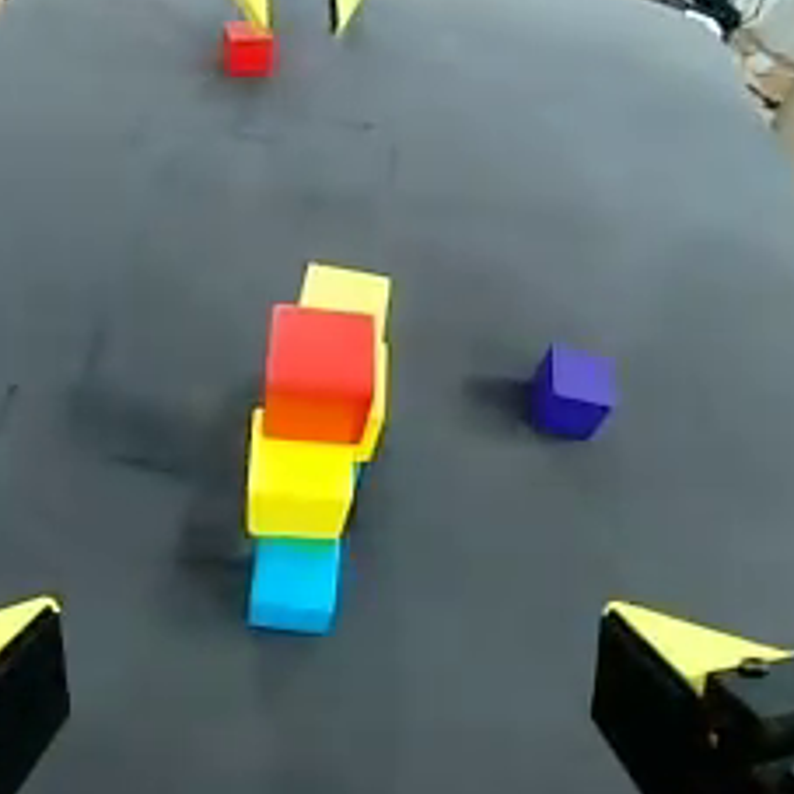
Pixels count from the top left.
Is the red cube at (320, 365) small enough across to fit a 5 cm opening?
yes
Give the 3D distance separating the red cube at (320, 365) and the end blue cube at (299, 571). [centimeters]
9.1 cm
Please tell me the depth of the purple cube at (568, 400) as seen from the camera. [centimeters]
32.4 cm
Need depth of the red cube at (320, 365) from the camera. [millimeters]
208 mm
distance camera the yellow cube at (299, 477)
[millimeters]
216 mm
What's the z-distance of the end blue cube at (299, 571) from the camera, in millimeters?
257 mm
